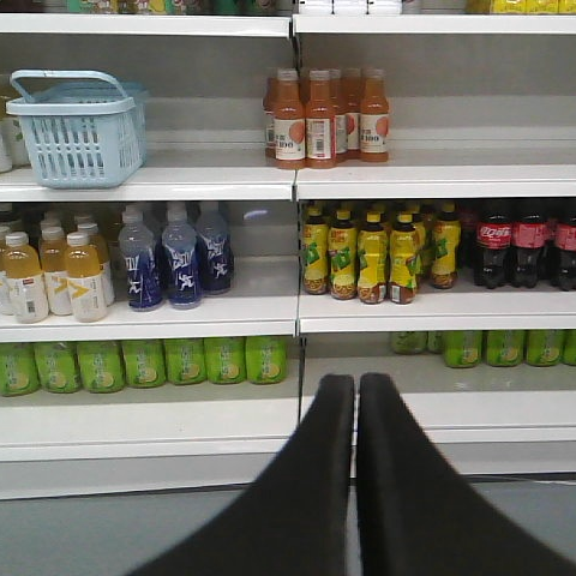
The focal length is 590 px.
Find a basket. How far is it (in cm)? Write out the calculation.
Pixel: (79, 133)
Endpoints: (21, 129), (144, 129)
Span in the image = 144 − 21 = 123 px
Actual span ≈ 23.2 cm
Depth = focal length × actual span / span in the image = 590 × 23.2 / 123 = 111.3 cm
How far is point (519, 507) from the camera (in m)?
1.336
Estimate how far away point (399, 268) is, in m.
1.302
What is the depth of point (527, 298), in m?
1.371
